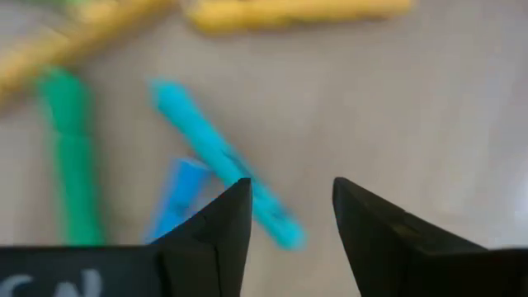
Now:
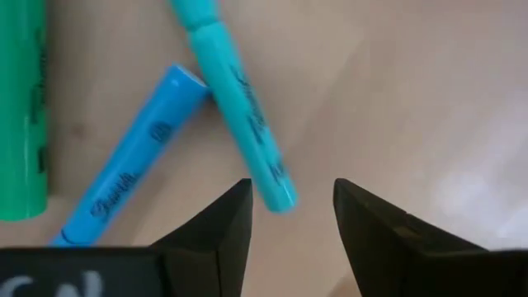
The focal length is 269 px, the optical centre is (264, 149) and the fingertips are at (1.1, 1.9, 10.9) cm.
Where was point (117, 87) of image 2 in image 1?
[144, 183]
